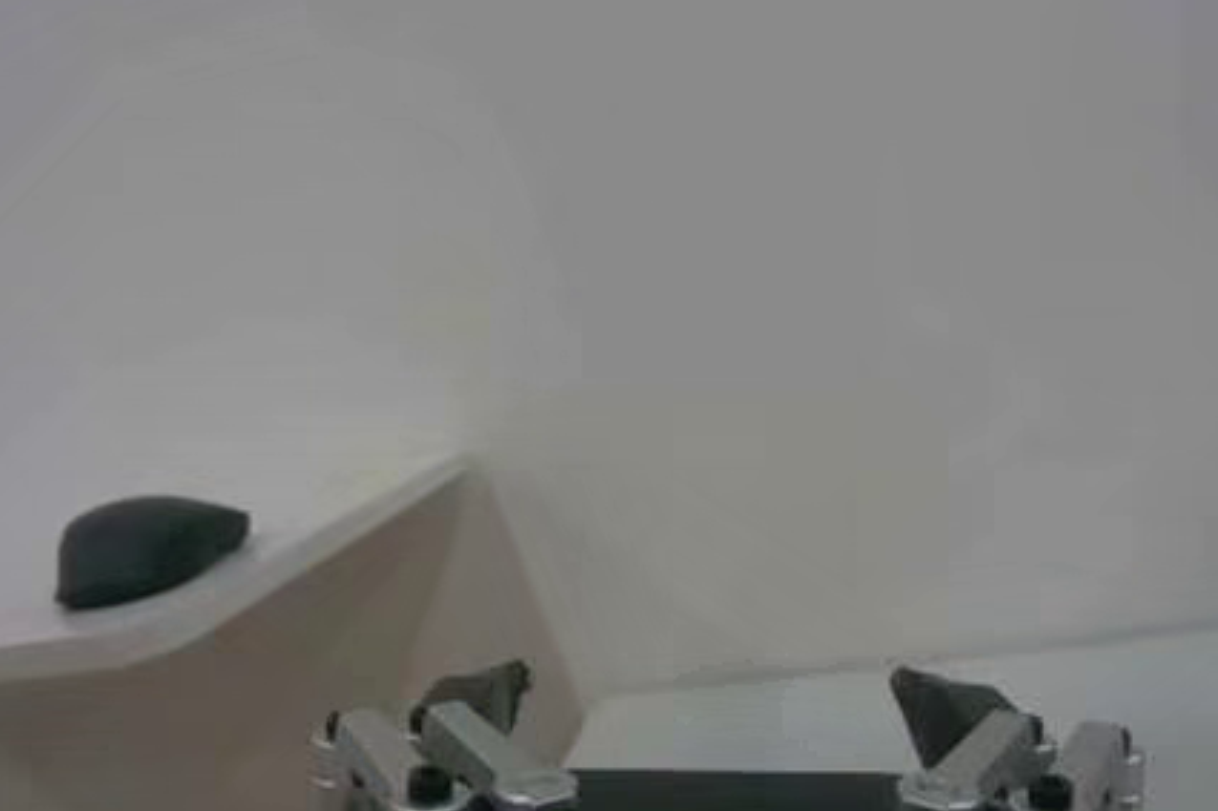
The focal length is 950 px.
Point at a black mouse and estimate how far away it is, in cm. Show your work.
Pixel: (141, 543)
Endpoints: (57, 568), (249, 520)
Size in the image = √((249 - 57)² + (568 - 520)²) = 198 px
Physical size ≈ 9.0 cm
Distance = focal length · physical size / size in the image = 950 · 9.0 / 198 = 43.2 cm
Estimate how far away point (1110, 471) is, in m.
0.628
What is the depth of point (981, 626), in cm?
66.4
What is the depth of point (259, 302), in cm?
69.6
